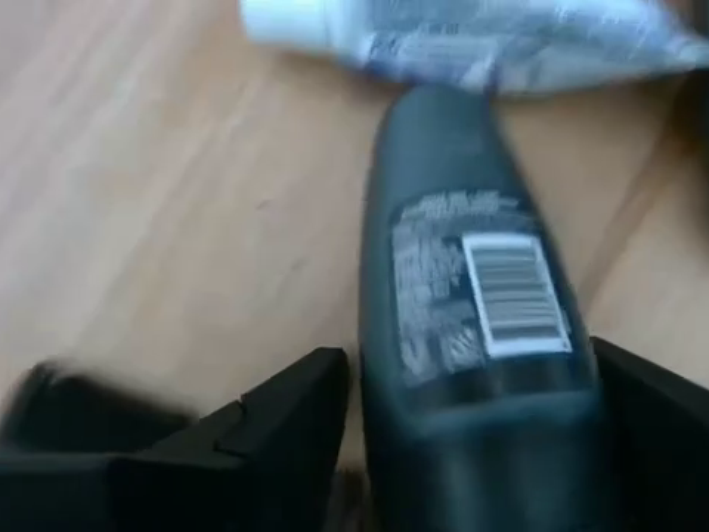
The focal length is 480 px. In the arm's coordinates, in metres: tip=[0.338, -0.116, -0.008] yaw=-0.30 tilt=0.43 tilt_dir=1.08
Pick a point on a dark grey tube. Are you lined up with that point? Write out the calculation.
Dark grey tube: pixel (471, 296)
Going straight down, the gripper lands at: (460, 355)
Offset right in the picture ≈ -0.005 m, ignoring height (the point only appears right of the landing spot because of the viewpoint)
Offset up in the picture ≈ 0.013 m
Picture right, in the arm's axes = (cos(yaw), sin(yaw)) = (cos(-0.30), sin(-0.30)) = (0.955, -0.296)
Picture up, in the arm's axes = (-sin(yaw), cos(yaw)) = (0.296, 0.955)
Move = offset right × picture right + offset up × picture up = -0.005 × (0.955, -0.296) + 0.013 × (0.296, 0.955) = (-0.001, 0.014) m
New position = tip + move = (0.338, -0.116) + (-0.001, 0.014) = (0.337, -0.102) m
Distance to move = √((-0.001)² + 0.014²) = 0.014 m
Lined up (within 0.02 m)? 0.014 < 0.02, so yes
